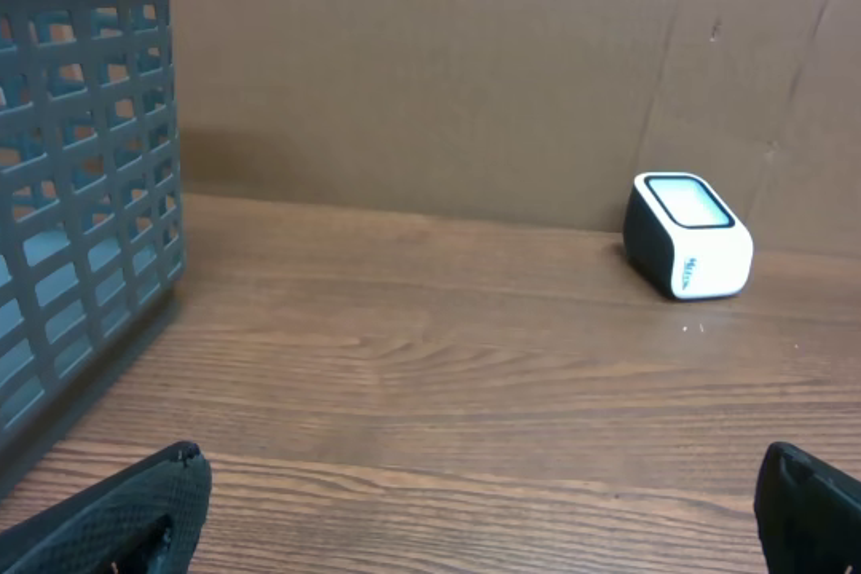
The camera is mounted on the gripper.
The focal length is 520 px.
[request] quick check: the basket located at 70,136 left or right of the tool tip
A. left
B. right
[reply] A
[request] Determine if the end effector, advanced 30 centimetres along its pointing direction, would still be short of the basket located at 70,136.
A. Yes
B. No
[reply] B
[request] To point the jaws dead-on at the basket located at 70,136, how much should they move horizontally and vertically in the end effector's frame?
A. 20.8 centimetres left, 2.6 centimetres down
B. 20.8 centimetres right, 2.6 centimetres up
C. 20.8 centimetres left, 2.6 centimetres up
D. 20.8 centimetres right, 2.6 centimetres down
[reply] C
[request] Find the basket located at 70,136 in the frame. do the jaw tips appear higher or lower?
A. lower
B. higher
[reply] A
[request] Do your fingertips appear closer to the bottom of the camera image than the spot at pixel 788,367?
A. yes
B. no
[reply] A
